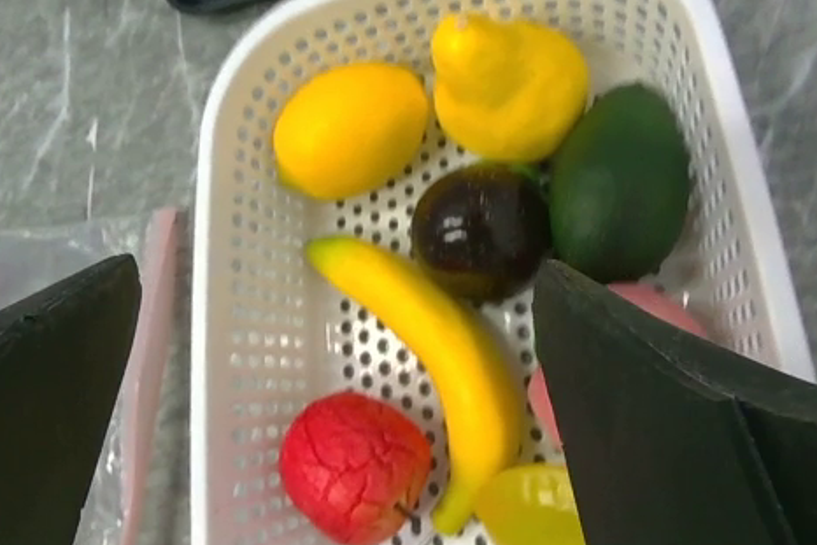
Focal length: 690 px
1. Find the true width of the food at pixel [351, 127]. Answer in a sentence.
The estimated width of the food at pixel [351, 127] is 8.3 centimeters.
2. What distance is the banana from the camera at? Answer in a sentence.
Measured from the camera, the banana is 31.9 centimeters away.
3. Give the depth of the white basket relative to the camera. Answer in a sentence.
The camera is separated from the white basket by 36.4 centimeters.
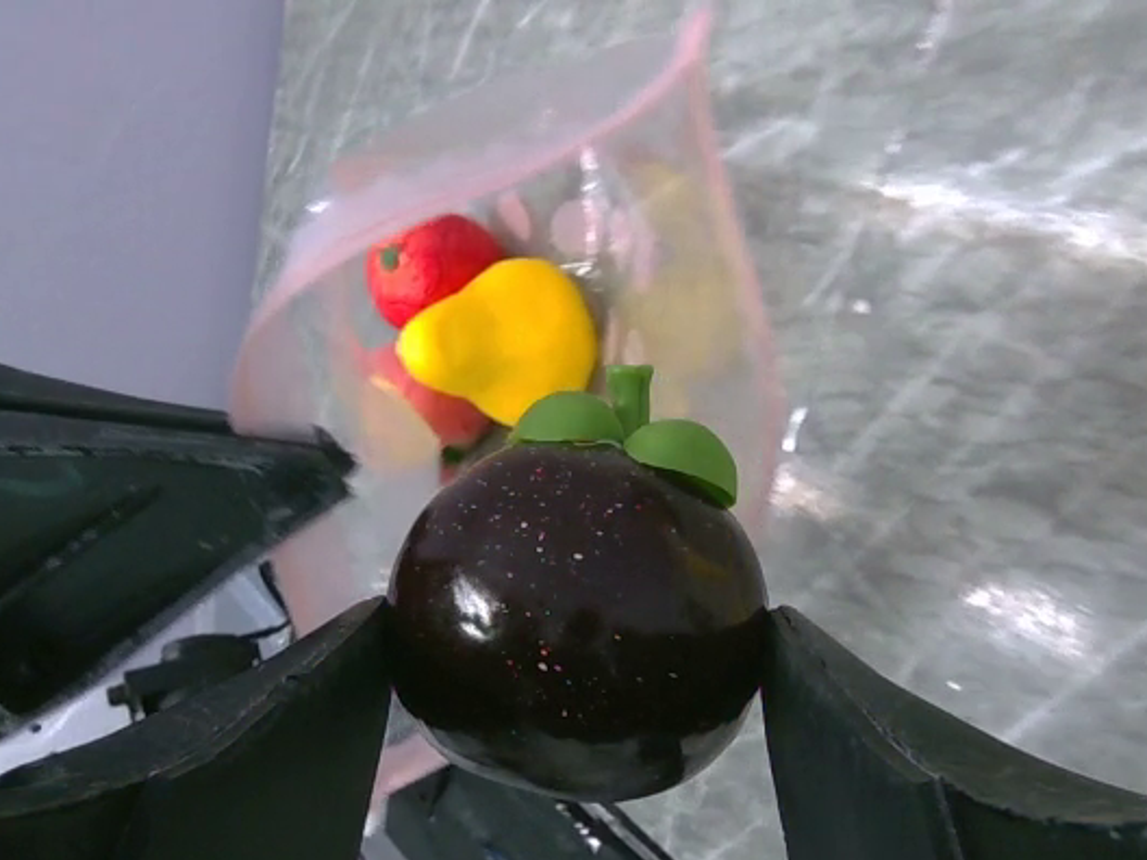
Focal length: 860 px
4. Find the true width of the dark green fruit. Answer in a sentence.
The estimated width of the dark green fruit is 5.8 centimeters.
5. What distance is the dark green fruit from the camera at? Answer in a sentence.
Measured from the camera, the dark green fruit is 12.1 centimeters away.
